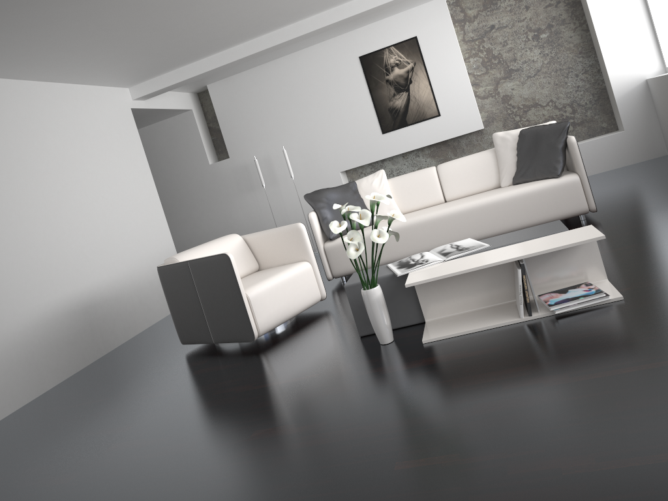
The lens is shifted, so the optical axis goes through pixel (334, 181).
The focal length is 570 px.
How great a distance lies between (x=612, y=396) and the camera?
1894 millimetres

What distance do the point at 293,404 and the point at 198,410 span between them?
611mm

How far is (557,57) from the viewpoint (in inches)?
267

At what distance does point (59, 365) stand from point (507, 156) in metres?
4.06

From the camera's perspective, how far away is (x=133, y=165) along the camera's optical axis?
243 inches

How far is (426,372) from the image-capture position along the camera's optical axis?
254 centimetres

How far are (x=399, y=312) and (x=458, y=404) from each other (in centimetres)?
109

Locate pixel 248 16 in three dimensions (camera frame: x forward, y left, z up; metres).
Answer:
(5.20, 0.77, 1.49)

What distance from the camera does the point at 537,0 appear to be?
6777 millimetres

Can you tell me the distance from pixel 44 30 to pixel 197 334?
2404 mm

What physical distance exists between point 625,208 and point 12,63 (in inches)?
194

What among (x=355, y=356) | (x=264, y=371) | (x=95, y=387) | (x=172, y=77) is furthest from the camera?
(x=172, y=77)

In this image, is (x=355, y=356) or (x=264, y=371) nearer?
(x=355, y=356)

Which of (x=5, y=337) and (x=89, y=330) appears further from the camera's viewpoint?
(x=89, y=330)

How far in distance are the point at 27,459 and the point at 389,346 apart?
6.51 feet

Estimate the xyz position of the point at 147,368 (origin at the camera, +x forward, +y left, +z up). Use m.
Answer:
(4.11, 1.34, -1.34)

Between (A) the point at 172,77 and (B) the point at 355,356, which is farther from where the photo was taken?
(A) the point at 172,77

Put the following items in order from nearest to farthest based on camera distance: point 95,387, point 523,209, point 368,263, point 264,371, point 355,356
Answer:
1. point 355,356
2. point 264,371
3. point 95,387
4. point 523,209
5. point 368,263

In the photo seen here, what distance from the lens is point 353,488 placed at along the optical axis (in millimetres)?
1826

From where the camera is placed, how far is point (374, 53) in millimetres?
7053

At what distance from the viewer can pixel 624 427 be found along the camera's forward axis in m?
1.71

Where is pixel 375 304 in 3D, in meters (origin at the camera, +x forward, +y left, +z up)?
(3.04, -0.22, -0.65)

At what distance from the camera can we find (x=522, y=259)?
283cm
